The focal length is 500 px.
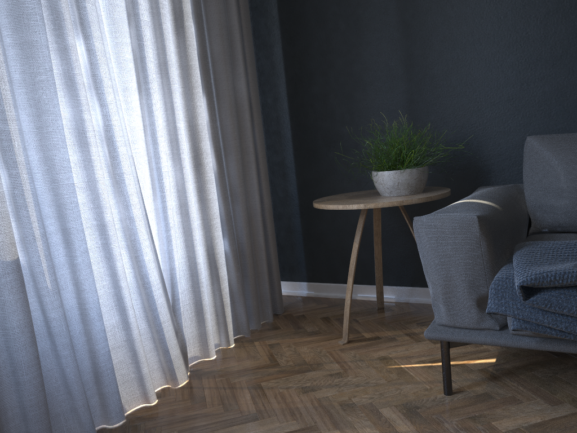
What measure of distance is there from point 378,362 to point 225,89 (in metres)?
1.36

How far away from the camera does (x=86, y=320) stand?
63.0 inches

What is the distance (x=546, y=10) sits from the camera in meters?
2.08

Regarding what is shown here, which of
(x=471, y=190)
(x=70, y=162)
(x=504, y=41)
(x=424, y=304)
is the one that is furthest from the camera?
(x=424, y=304)

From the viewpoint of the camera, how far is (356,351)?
2.06m

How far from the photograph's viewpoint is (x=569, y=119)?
2110mm

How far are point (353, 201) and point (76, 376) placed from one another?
3.91ft

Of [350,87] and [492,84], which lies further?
[350,87]

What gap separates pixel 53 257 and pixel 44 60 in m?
0.59

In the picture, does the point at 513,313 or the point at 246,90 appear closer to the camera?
the point at 513,313

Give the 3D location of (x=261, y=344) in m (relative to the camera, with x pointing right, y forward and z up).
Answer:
(-0.12, 2.24, -0.54)

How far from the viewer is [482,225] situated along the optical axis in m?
1.52

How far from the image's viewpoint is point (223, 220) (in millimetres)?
2254

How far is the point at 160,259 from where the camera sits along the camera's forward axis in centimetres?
196

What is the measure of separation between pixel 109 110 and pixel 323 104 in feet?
4.25

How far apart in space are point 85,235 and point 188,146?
0.65 metres

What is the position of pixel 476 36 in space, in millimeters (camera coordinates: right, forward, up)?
(842, 2233, 838)

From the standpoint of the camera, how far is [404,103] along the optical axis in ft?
8.03

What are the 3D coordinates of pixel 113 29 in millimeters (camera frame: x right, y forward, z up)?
(-621, 1773, 691)

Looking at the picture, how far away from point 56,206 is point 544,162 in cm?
172

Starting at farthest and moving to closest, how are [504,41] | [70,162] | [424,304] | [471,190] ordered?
[424,304] → [471,190] → [504,41] → [70,162]

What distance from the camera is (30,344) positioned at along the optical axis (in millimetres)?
1434

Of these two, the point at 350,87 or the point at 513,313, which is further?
the point at 350,87
